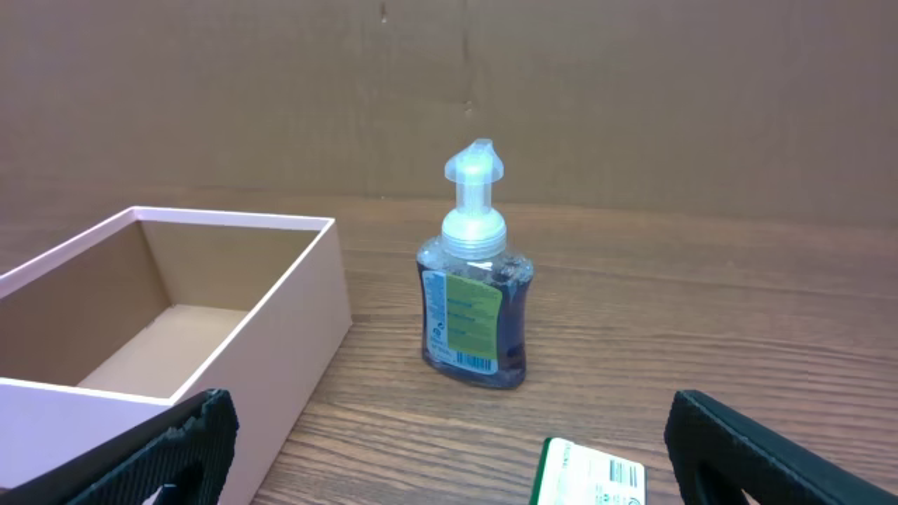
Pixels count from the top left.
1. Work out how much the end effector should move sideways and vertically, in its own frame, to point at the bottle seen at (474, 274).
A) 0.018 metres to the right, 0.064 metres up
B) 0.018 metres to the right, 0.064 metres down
B
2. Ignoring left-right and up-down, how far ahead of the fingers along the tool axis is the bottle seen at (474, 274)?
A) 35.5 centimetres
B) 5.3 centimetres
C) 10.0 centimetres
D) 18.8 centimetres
D
